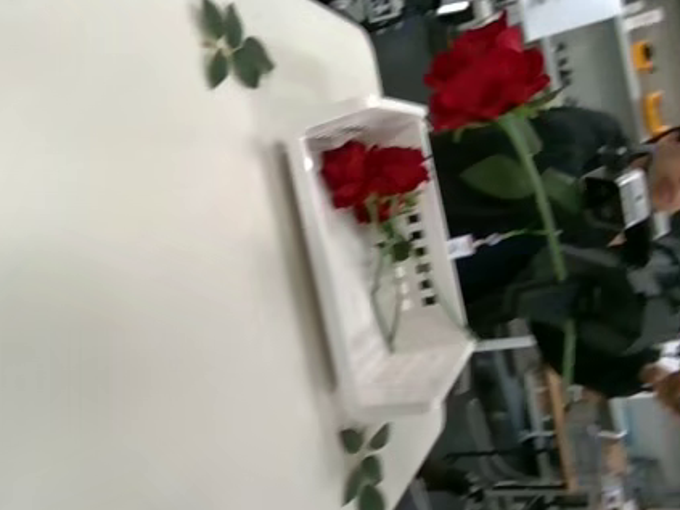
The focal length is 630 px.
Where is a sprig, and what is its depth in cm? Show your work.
Location: (225, 41)
Opposite edges: (233, 5), (241, 84)
Span in pixels = √((241 − 233)² + (84 − 5)²) = 79 px
Actual span ≈ 8.9 cm
Distance = focal length × actual span ÷ span in pixels = 630 × 8.9 ÷ 79 = 71.0 cm
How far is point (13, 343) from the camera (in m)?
0.38
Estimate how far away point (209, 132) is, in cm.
61.8
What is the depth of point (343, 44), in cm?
101.5
